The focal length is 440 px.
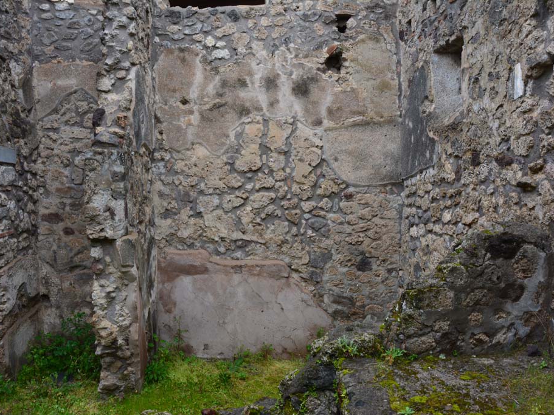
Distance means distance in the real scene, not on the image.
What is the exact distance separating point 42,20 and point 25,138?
125cm

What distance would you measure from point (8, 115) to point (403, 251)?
13.0 feet

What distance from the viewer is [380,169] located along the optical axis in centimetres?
444

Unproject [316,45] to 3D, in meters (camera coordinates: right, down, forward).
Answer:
(0.40, -1.65, 4.45)

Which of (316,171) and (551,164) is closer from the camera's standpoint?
(551,164)

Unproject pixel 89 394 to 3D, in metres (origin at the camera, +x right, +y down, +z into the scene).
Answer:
(-1.62, 1.62, 3.84)

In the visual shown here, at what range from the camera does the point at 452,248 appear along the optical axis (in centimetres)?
261

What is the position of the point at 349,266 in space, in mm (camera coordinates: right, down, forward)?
(747, 603, 4480)

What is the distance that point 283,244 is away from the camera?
4.52 m

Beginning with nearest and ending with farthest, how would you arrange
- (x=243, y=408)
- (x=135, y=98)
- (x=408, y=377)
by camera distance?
(x=408, y=377)
(x=243, y=408)
(x=135, y=98)

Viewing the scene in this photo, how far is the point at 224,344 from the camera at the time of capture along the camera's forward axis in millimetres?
4584

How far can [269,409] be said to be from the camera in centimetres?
280

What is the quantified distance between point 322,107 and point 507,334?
2.85 meters

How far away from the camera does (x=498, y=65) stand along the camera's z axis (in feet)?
8.98

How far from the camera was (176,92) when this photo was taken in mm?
4535

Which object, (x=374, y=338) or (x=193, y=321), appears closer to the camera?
(x=374, y=338)

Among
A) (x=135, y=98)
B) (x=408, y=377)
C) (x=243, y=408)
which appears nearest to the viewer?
(x=408, y=377)

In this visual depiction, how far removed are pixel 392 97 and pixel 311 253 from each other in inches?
70.7

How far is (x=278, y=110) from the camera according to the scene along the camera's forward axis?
449 centimetres

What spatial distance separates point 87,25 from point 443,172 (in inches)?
149

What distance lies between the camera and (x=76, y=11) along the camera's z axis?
179 inches

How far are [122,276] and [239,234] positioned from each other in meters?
1.25

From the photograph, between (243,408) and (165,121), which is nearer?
(243,408)
